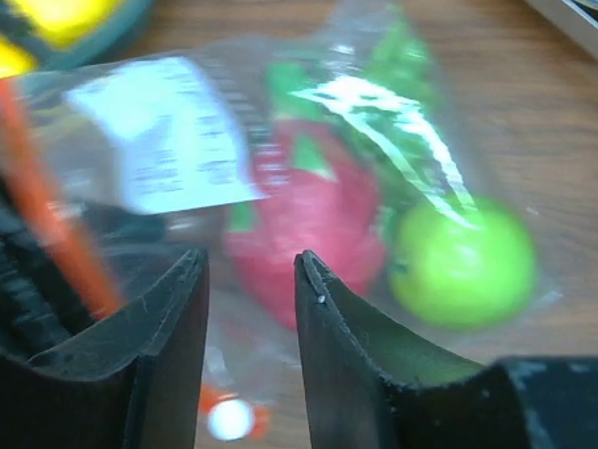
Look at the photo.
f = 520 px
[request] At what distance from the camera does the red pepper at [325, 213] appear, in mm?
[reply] Maybe 267mm.
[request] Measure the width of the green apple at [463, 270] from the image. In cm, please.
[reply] I'd estimate 7.5cm.
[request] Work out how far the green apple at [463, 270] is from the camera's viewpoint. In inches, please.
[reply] 10.7in from the camera.
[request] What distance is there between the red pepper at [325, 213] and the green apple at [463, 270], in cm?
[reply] Just about 7.9cm.
